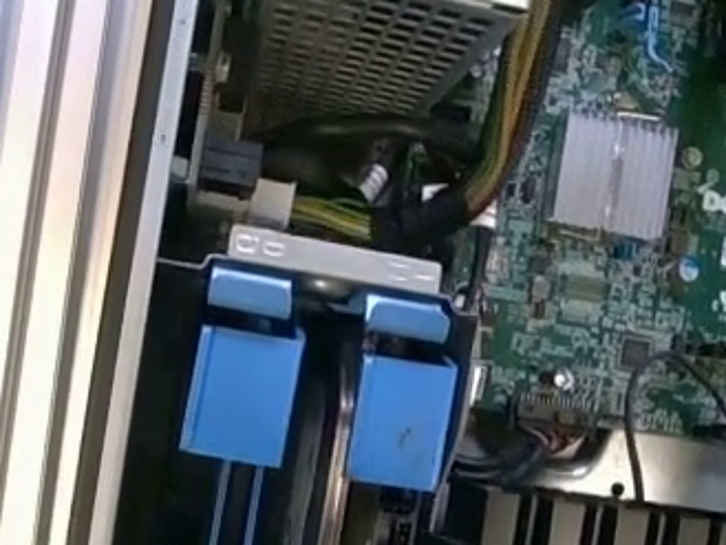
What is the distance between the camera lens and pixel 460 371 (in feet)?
0.61

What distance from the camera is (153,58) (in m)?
0.16

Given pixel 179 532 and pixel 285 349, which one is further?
pixel 179 532

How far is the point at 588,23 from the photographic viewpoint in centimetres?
34.5

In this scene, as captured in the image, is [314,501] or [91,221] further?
[91,221]

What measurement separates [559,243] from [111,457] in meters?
0.22

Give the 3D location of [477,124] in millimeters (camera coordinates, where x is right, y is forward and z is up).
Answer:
(42, 331, 54)

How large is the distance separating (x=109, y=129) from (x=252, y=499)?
0.18 m

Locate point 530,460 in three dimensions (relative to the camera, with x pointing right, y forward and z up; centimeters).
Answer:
(6.1, 31.6, -6.9)

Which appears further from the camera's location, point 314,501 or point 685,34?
point 685,34

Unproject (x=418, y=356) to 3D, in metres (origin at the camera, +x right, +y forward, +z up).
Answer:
(0.012, 0.187, -0.018)

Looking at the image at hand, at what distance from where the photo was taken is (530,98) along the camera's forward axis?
0.25 meters

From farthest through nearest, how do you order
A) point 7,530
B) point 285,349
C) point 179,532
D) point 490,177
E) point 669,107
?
point 669,107
point 7,530
point 490,177
point 179,532
point 285,349

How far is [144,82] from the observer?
16.4 centimetres

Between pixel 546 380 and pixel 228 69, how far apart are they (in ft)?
0.61

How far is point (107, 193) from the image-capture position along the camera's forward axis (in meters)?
0.33

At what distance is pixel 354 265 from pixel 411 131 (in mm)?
73

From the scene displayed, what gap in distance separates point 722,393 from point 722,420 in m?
0.01

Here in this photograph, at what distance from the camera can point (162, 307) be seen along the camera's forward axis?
17.5 cm

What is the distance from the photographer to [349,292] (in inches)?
7.29

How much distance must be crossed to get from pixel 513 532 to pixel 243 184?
0.13m

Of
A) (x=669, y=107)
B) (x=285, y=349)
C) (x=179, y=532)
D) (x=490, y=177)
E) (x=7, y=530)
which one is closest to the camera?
(x=285, y=349)

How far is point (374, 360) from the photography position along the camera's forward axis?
0.588 feet
